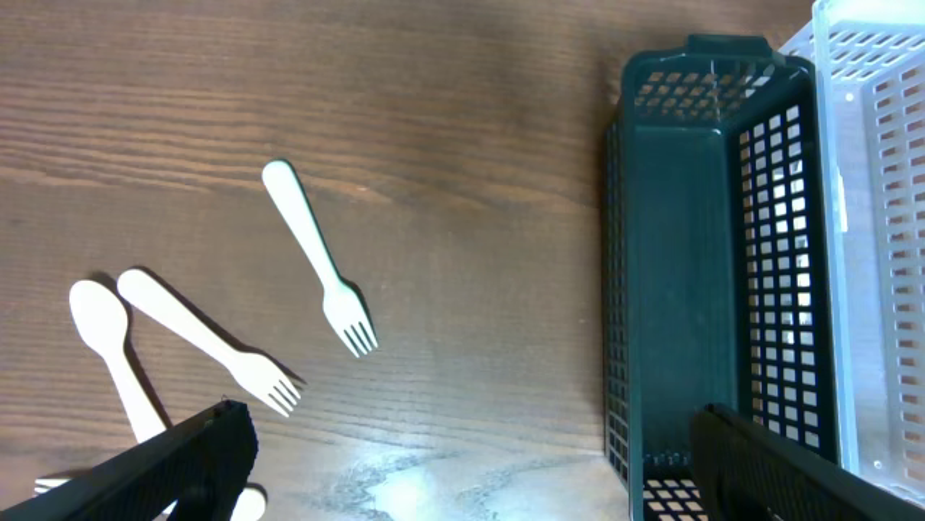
> If the gripper and the white fork near (344, 311) were listed in the camera's left-to-right order, would the white fork near (344, 311) come first?
A) yes B) no
A)
> If the white spoon near (97, 310) were slid straight up to the top edge of the photo, would it still be in the left half?
A) no B) yes
B)
> To slide the white fork near (344, 311) toward the white spoon near (97, 310), which way do I push it, right or left, from the camera's view?
A) left B) right
A)
